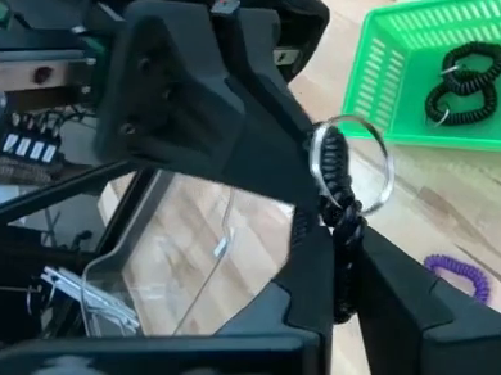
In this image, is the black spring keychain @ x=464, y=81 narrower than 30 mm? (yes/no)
no
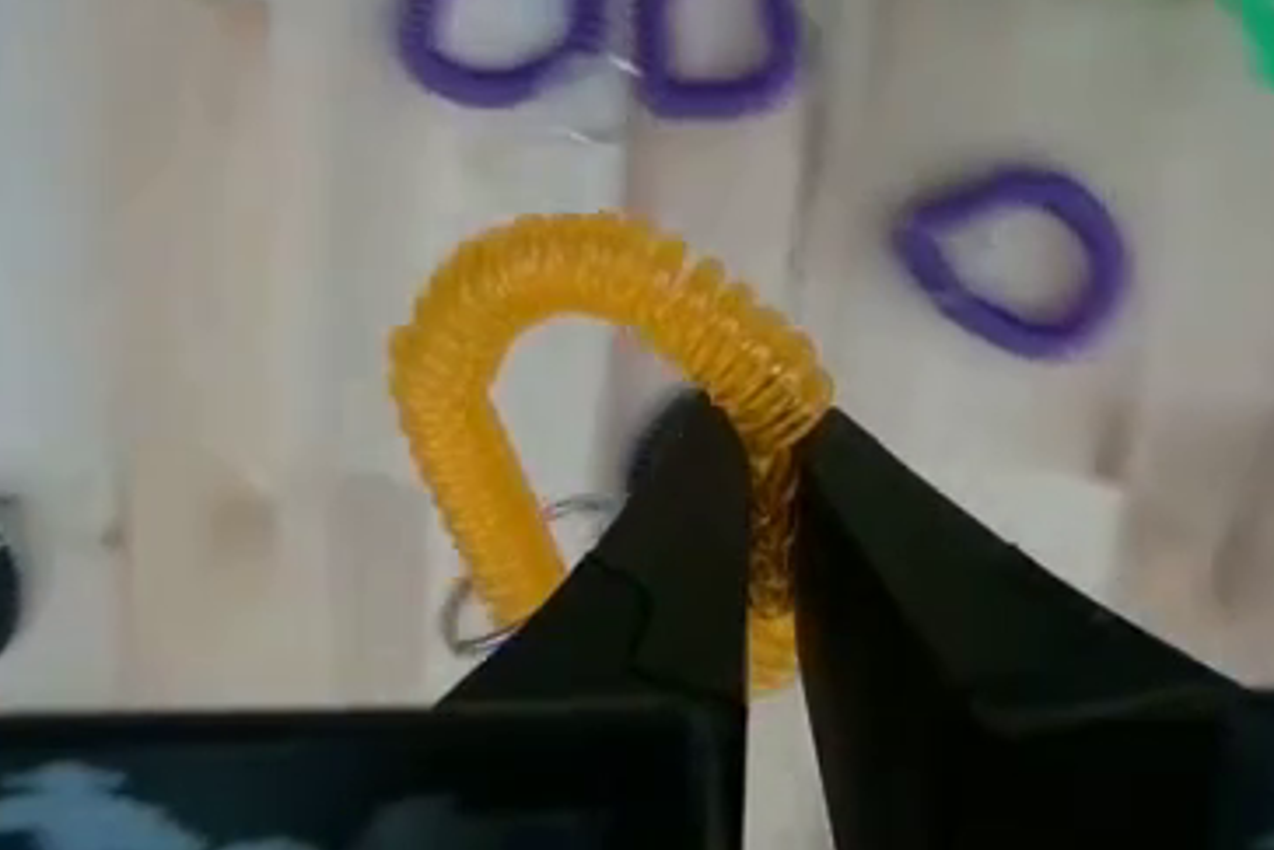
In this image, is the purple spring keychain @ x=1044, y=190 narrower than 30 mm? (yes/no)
no
